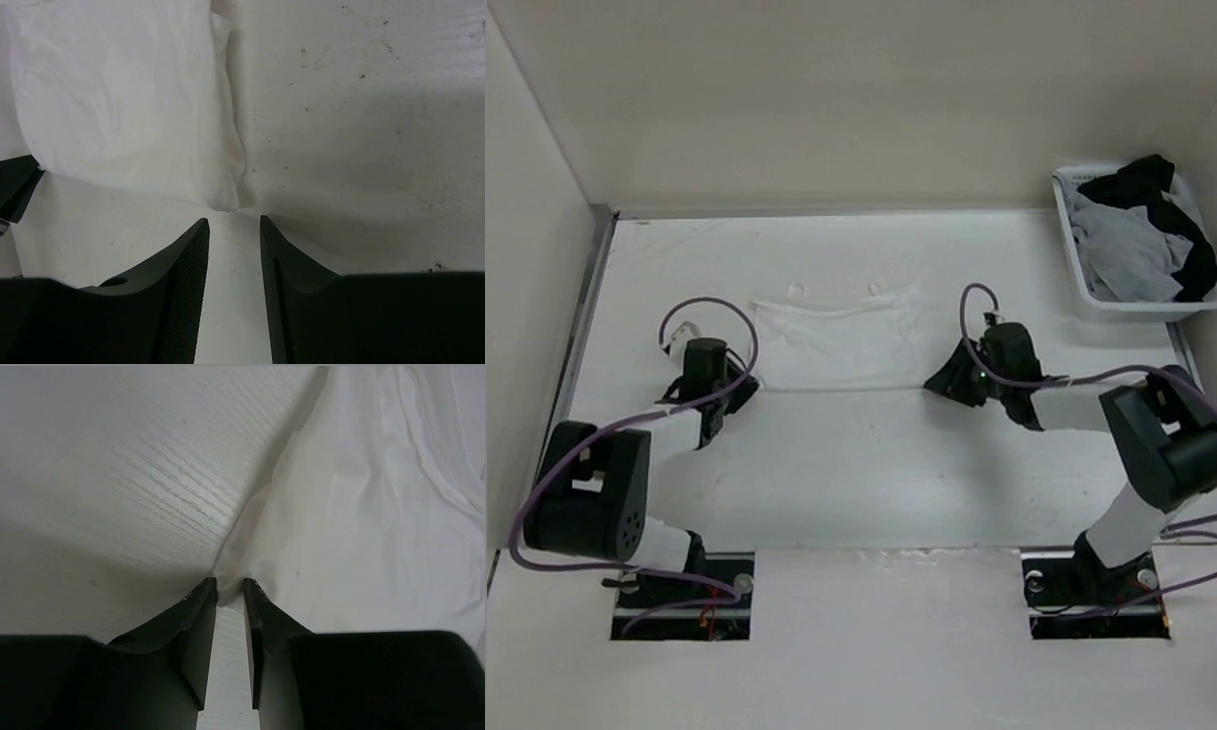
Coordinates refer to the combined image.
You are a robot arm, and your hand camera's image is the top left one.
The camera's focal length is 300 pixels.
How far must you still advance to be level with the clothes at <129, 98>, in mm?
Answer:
102 mm.
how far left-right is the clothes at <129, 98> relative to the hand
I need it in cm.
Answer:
Left by 7.6 cm.
